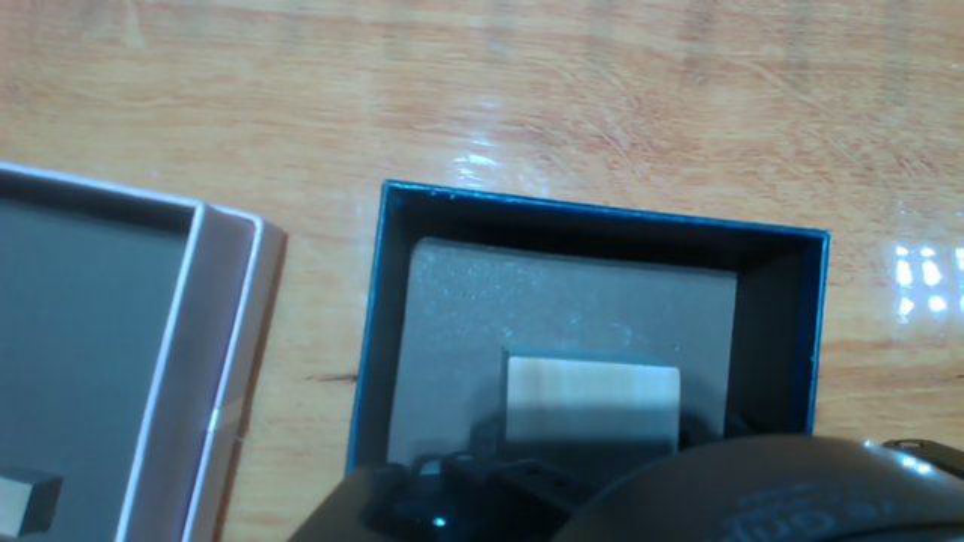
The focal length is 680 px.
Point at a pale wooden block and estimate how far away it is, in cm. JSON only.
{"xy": [577, 401], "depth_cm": 22.4}
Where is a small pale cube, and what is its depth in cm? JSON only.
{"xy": [27, 487], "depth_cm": 25.7}
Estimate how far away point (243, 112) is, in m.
0.30
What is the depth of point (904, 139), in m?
0.31
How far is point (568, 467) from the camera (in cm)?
22.2
